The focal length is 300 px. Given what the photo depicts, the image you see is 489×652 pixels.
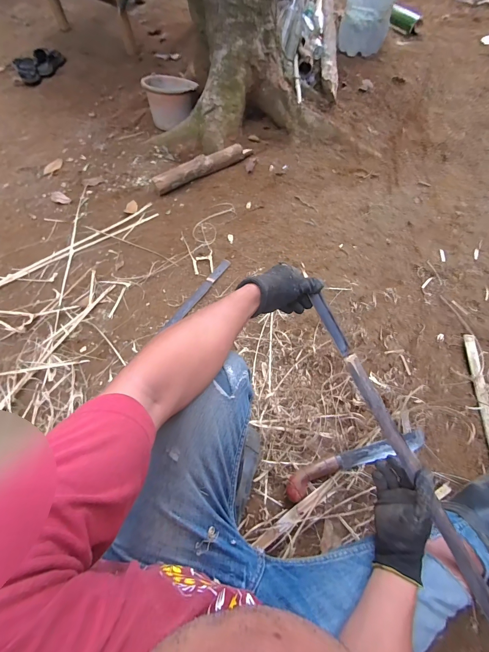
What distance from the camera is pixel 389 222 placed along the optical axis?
3.486ft

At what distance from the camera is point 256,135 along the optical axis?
148.7cm

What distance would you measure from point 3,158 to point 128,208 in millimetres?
770

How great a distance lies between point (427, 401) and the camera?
0.740 metres

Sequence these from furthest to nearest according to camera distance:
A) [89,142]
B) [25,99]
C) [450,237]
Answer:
[25,99] > [89,142] > [450,237]

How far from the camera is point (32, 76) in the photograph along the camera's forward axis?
1.774 meters

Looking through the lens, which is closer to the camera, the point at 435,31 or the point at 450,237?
the point at 450,237

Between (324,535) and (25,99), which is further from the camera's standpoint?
(25,99)

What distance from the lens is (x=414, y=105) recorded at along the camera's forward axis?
1.418 m

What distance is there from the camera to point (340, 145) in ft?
4.538

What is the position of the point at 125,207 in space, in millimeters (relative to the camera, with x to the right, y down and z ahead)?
(-500, -497, 1270)

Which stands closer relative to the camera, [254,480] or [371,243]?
[254,480]

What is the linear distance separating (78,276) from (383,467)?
1061mm

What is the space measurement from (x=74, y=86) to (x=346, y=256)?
2.004 metres

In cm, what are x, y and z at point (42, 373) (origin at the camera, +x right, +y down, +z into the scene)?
(-58.9, 13.8, 88.1)

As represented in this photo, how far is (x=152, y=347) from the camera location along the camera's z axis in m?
0.336

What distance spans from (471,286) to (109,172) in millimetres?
1524

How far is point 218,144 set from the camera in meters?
1.391

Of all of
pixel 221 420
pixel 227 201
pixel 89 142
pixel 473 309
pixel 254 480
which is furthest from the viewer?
pixel 89 142

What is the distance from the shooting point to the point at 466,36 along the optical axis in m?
1.721

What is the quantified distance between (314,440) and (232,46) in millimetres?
1577

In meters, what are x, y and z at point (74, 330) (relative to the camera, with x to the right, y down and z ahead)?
(-0.533, 0.015, 0.949)

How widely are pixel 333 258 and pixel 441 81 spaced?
1287 mm
